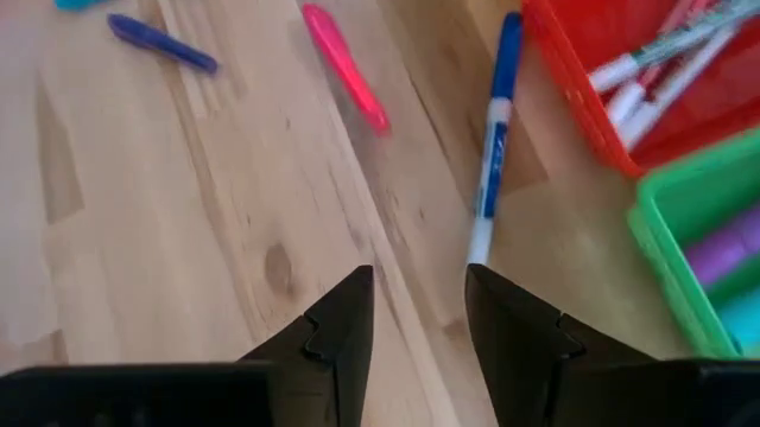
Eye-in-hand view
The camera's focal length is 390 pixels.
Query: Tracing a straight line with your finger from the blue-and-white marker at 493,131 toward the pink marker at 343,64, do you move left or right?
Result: Left.
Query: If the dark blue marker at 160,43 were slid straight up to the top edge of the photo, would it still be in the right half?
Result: No.
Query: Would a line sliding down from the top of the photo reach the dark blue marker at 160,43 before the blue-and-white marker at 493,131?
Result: Yes.
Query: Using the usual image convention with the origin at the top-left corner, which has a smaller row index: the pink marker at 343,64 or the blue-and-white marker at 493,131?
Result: The pink marker.
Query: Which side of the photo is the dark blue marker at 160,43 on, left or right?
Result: Left.
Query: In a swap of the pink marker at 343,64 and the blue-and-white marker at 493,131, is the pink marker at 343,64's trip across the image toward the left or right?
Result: Right.
